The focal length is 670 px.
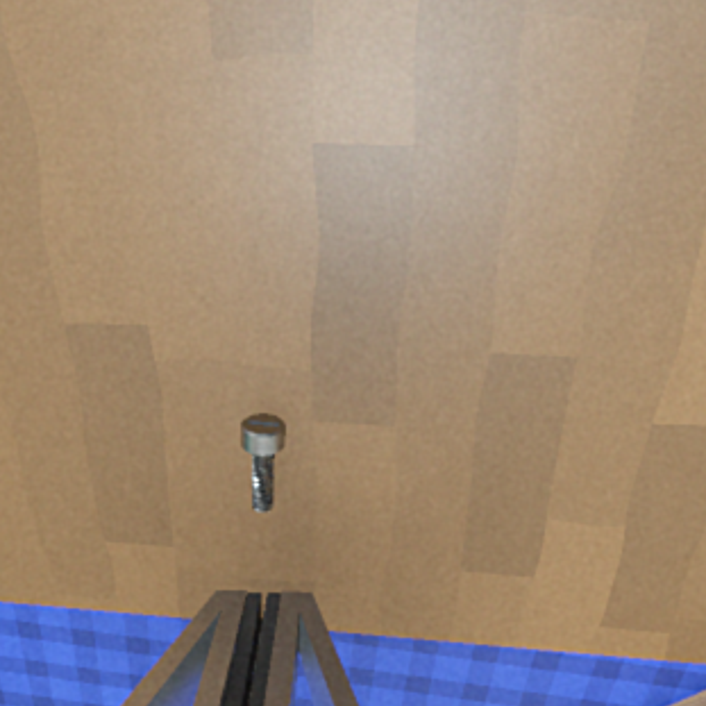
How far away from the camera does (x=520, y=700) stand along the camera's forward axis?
21.3cm

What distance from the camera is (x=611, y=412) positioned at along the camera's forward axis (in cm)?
16.5

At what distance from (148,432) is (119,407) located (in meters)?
0.010

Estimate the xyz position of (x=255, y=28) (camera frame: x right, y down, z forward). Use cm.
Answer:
(-1.9, -6.4, 13.7)

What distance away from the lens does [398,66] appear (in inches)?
5.42

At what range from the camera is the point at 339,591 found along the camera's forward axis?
0.196 metres

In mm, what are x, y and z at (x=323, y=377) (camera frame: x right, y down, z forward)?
(-7, 7, 167)

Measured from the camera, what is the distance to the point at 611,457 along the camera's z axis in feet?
0.559

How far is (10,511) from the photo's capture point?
0.636 ft

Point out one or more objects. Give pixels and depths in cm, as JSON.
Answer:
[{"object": "bolt", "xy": [262, 443], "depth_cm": 16.3}]

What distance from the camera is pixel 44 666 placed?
225 mm

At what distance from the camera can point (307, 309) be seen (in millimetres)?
160
